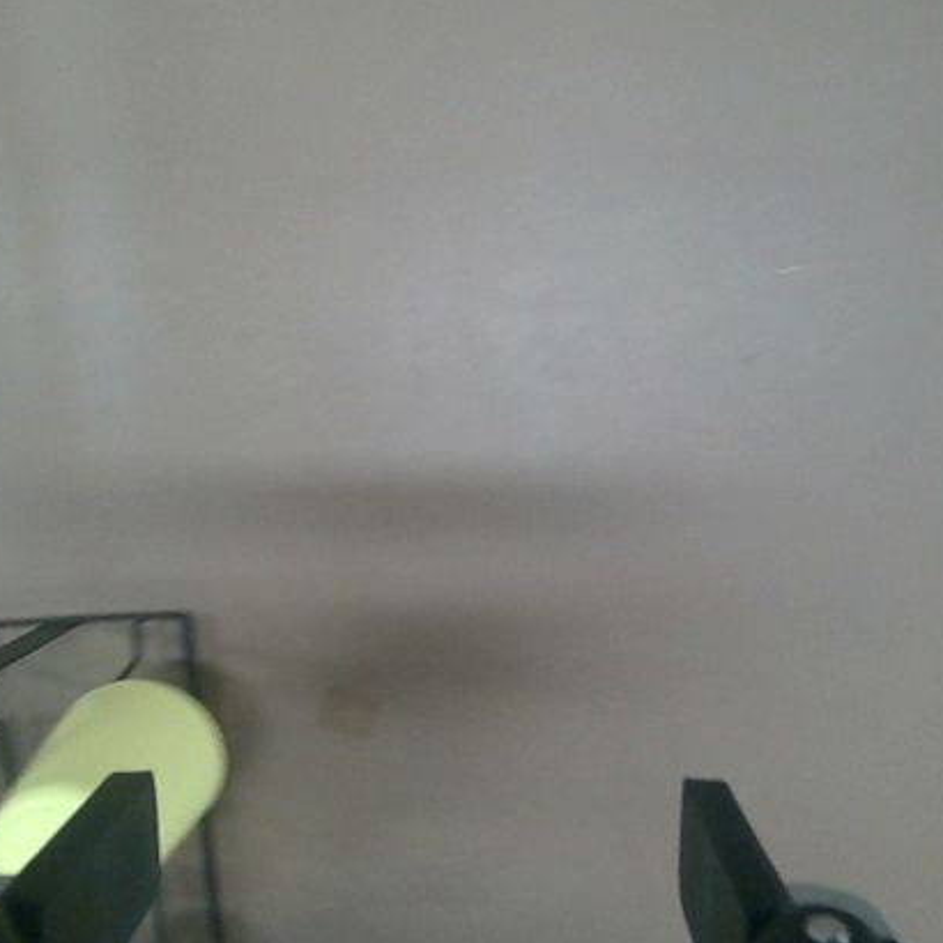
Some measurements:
Input: Side offset from my fingertips to the yellow cup at (129, 723)? Use a full sentence.
Output: I need to move sideways to line up with the yellow cup at (129, 723), and the move is 12.8 cm left.
Input: Measured only along the gripper's pointing direction, how far away from the fingertips is the yellow cup at (129, 723)? Use a full sentence.
Output: The along-axis distance from the fingertips to the yellow cup at (129, 723) works out to 18.1 cm.
